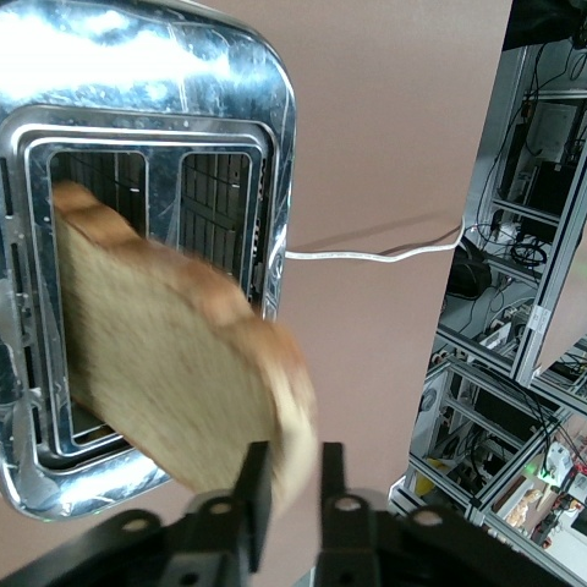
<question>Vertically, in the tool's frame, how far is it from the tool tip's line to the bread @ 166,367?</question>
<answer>Up: 0.028 m</answer>
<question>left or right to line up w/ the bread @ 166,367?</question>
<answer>Left</answer>
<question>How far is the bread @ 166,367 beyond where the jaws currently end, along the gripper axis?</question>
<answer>0.027 m</answer>
